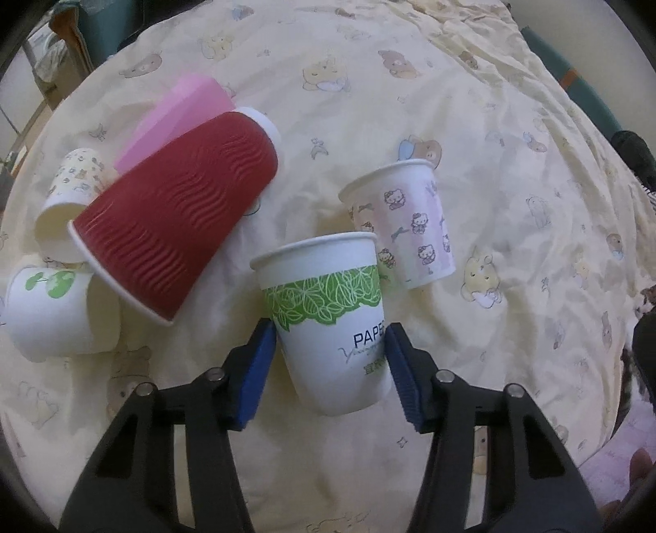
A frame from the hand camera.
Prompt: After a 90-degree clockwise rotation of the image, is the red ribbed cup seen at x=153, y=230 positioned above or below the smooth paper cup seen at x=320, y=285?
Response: above

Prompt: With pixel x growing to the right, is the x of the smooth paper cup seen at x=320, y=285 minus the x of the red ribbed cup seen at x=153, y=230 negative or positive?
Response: positive

